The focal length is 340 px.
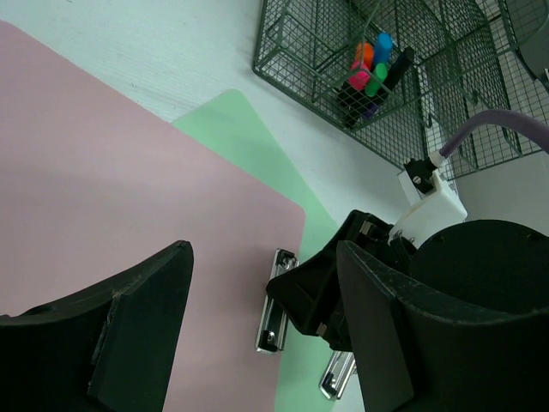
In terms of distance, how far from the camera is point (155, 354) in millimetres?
103

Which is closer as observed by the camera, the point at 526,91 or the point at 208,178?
the point at 208,178

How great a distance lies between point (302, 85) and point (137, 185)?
0.268 meters

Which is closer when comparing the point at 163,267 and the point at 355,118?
the point at 163,267

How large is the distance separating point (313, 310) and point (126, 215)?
0.157m

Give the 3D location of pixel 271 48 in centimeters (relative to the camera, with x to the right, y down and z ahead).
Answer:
(-0.7, -20.1, 41.3)

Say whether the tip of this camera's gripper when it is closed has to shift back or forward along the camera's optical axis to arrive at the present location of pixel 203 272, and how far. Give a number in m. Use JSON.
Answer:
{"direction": "forward", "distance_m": 0.129}

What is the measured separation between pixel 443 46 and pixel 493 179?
0.289 meters

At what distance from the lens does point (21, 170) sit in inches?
8.53

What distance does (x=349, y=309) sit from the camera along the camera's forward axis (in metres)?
0.124

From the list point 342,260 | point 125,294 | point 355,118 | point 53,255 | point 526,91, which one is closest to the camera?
point 125,294

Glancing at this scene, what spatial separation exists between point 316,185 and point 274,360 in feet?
0.655

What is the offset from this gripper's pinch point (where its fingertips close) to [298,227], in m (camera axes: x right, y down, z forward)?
(0.030, 0.002, 0.214)

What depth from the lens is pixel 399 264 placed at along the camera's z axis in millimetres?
230

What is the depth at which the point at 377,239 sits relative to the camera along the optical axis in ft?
0.760

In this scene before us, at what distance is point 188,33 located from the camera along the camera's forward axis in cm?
34.0

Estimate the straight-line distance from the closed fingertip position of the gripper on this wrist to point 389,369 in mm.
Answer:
79

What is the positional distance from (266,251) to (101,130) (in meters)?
0.176

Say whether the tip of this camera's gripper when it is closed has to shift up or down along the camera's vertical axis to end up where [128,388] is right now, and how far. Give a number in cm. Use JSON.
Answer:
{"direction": "down", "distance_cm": 2.9}

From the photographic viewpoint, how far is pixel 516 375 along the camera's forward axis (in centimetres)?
4.3

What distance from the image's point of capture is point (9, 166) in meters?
0.213

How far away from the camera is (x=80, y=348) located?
65 millimetres

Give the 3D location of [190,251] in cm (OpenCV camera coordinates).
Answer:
(-3.7, 1.8, 14.6)

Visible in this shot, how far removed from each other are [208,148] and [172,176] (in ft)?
0.161

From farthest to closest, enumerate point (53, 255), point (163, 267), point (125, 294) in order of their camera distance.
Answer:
1. point (53, 255)
2. point (163, 267)
3. point (125, 294)

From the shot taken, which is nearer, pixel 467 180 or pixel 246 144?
pixel 246 144

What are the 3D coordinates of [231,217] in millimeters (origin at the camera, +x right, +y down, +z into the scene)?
(-42, 6, 311)
